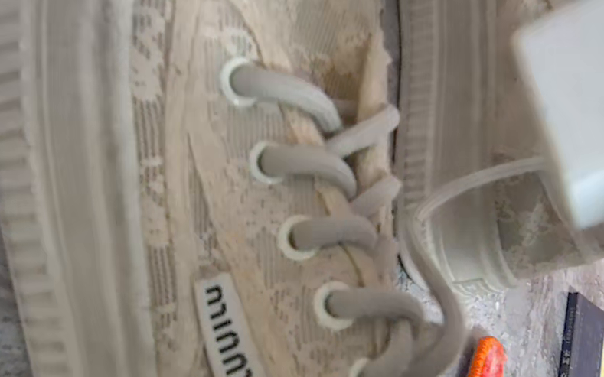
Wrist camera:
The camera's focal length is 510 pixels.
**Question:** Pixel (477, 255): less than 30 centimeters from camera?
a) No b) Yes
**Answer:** b)

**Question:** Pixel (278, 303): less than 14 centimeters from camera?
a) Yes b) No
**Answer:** a)

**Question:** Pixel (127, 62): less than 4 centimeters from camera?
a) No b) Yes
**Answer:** a)

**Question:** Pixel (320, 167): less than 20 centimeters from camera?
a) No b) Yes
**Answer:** b)

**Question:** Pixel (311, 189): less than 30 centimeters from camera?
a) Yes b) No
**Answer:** a)

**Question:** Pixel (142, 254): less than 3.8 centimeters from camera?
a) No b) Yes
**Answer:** a)

